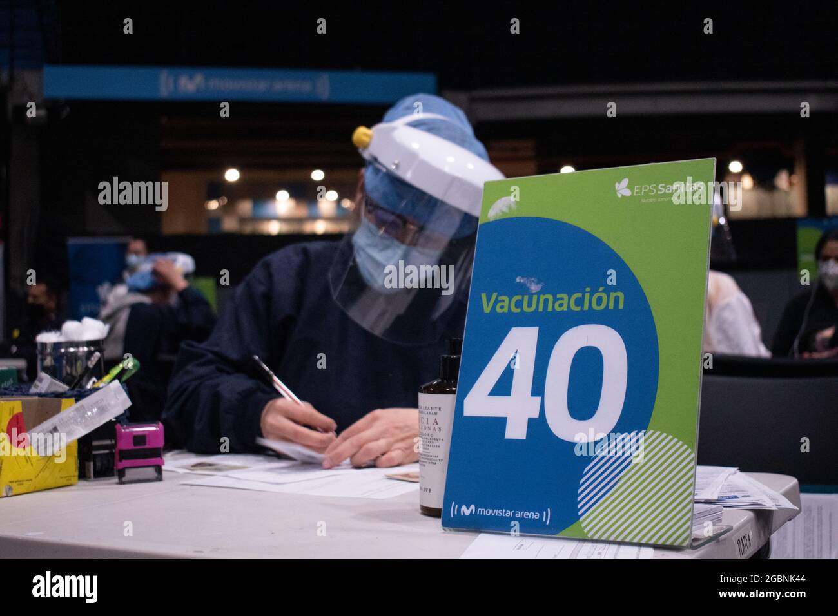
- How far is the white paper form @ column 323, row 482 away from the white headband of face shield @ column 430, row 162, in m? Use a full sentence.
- The estimated distance from the white headband of face shield @ column 430, row 162 to the white paper form @ column 323, row 482 is 0.452 meters.
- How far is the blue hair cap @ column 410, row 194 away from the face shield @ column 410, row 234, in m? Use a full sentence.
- The estimated distance from the face shield @ column 410, row 234 to the blue hair cap @ column 410, row 194 is 0.077 meters.
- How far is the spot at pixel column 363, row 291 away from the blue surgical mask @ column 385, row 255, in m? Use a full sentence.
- The estimated distance from the blue surgical mask @ column 385, row 255 to the spot at pixel column 363, row 291 is 0.061 meters.
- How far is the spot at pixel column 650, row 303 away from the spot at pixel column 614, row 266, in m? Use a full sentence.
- The estimated distance from the spot at pixel column 614, row 266 to the spot at pixel column 650, row 303 is 0.050 meters.
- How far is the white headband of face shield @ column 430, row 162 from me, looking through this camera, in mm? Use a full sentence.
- The z-distance from the camera to the white headband of face shield @ column 430, row 162 is 1563 millimeters.
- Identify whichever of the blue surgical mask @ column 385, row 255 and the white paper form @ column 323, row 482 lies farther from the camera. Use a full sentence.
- Between the white paper form @ column 323, row 482 and the blue surgical mask @ column 385, row 255, the one that lies farther from the camera is the blue surgical mask.
